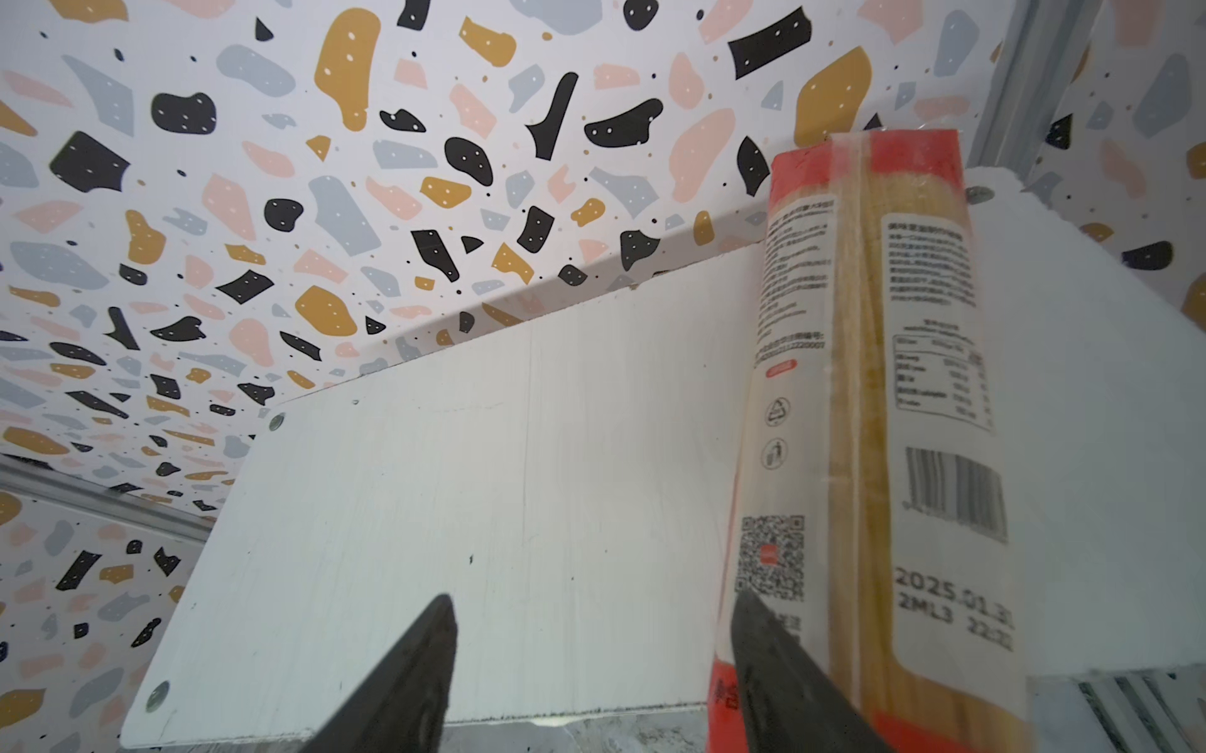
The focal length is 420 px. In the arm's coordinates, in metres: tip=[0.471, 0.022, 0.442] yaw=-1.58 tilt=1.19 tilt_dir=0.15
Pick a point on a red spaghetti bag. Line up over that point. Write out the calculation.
Red spaghetti bag: pixel (860, 423)
Spot straight below the gripper: (671, 667)
Error right in the picture: about 0.077 m
Error up in the picture: about 0.056 m
Picture right, in the arm's axes = (cos(yaw), sin(yaw)) = (cos(-1.58), sin(-1.58)) = (-0.009, -1.000)
Picture up, in the arm's axes = (-sin(yaw), cos(yaw)) = (1.000, -0.009)
Move = error right * picture right + error up * picture up = 0.077 * (-0.009, -1.000) + 0.056 * (1.000, -0.009) = (0.055, -0.078) m
New position = tip + move = (0.471, 0.022) + (0.055, -0.078) = (0.526, -0.056) m
Length of the move = sqrt(0.055^2 + (-0.078)^2) = 0.095 m
Lined up already (within 0.02 m)? 0.095 >= 0.02, so no
